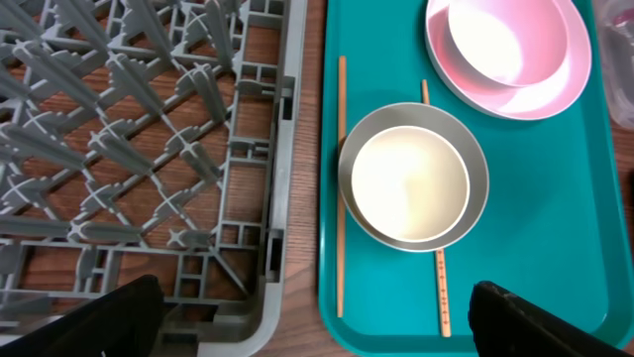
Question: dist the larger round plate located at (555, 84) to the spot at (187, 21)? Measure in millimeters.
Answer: 376 mm

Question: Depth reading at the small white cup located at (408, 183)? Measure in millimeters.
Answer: 215 mm

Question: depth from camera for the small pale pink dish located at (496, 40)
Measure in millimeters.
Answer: 346 mm

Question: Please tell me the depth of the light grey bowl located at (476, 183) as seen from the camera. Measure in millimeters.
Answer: 254 mm

